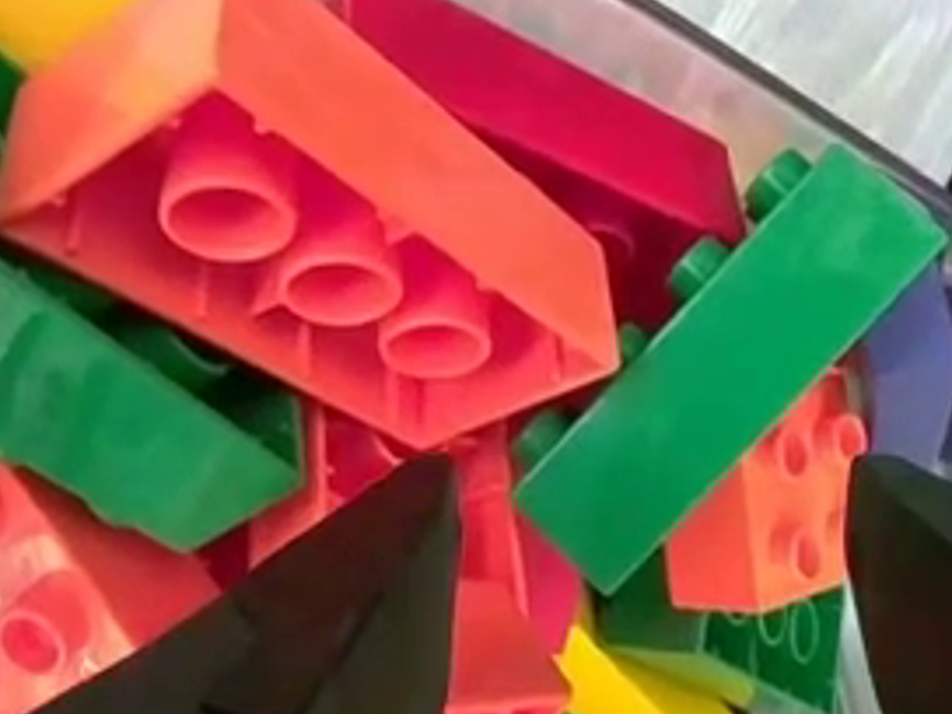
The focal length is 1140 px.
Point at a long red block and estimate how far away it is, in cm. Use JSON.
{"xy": [243, 176], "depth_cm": 10.6}
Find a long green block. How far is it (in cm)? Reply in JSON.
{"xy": [750, 659], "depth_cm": 21.6}
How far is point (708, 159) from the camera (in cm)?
16.3
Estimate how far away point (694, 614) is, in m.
0.20
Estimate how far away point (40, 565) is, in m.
0.13
